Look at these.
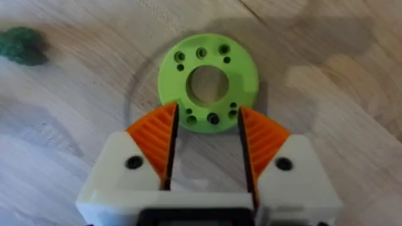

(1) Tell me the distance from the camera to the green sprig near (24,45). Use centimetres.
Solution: The depth is 20.5 cm.
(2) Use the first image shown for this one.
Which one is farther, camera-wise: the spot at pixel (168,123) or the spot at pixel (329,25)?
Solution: I'd go with the spot at pixel (329,25).
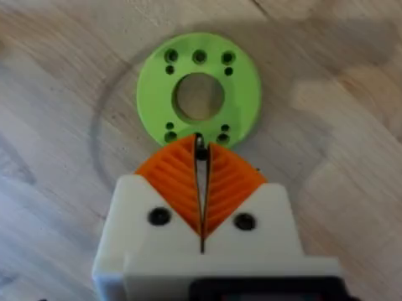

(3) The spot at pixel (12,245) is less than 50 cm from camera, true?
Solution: Yes.
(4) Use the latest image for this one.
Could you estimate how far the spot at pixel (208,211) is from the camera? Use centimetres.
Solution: I'd estimate 15.2 cm.
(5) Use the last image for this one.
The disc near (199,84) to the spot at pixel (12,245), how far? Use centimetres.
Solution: Estimated: 22.8 cm.
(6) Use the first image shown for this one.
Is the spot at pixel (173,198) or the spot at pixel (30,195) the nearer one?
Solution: The spot at pixel (173,198) is closer to the camera.
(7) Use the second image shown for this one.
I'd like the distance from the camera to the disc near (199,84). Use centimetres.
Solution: Estimated at 23.6 cm.
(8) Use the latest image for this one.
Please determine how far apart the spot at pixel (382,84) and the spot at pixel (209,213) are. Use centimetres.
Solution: Around 18.2 cm.
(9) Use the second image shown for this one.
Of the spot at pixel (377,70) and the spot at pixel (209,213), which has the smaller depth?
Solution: The spot at pixel (209,213), it seems.
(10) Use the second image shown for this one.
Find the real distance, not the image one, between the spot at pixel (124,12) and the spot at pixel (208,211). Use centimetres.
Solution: 16.2 cm or so.
